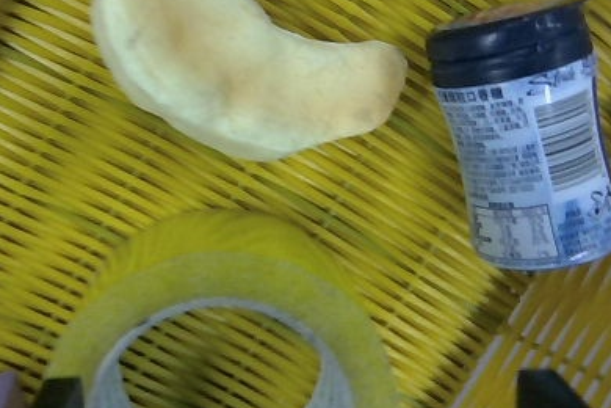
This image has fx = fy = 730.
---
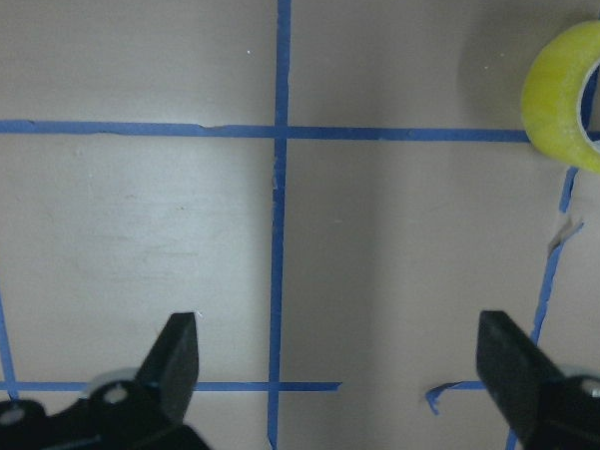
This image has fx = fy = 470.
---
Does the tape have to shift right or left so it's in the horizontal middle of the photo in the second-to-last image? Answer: right
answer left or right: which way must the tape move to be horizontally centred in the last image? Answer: left
